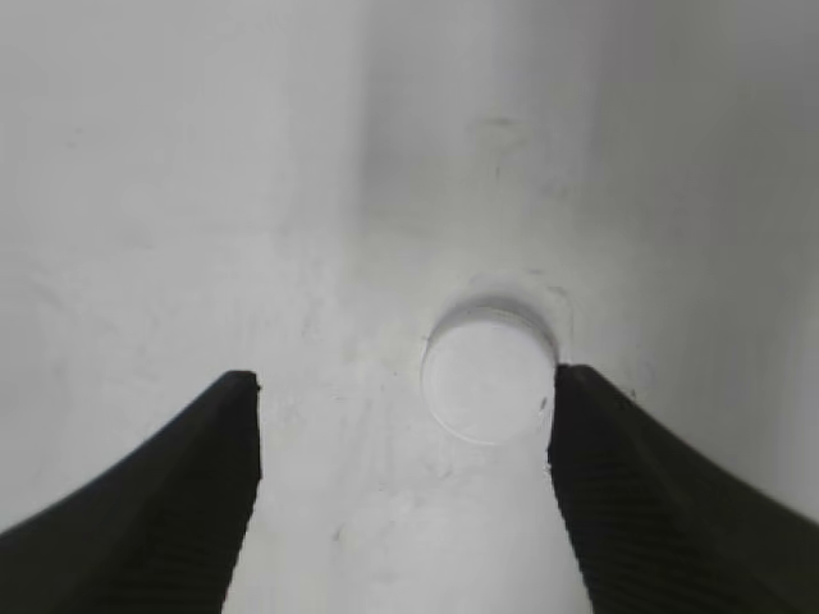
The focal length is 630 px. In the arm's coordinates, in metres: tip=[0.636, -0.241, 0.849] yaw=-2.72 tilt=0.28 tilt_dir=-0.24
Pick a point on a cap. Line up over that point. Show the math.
Cap: pixel (489, 376)
Going straight down, the gripper lands at: (454, 312)
Gap right in the picture ≈ 0.011 m
Gap up in the picture ≈ -0.019 m
Picture right, in the arm's axes = (cos(yaw), sin(yaw)) = (cos(-2.72), sin(-2.72)) = (-0.912, -0.409)
Picture up, in the arm's axes = (-sin(yaw), cos(yaw)) = (0.409, -0.912)
Move = gap right × picture right + gap up × picture up = 0.011 × (-0.912, -0.409) + (-0.019) × (0.409, -0.912) = (-0.018, 0.013) m
Goal = tip + move = (0.636, -0.241) + (-0.018, 0.013) = (0.618, -0.228) m
Length of the move = √((-0.018)² + 0.013²) = 0.022 m
Lined up before moving (within 0.02 m)? 0.022 ≥ 0.02, so no
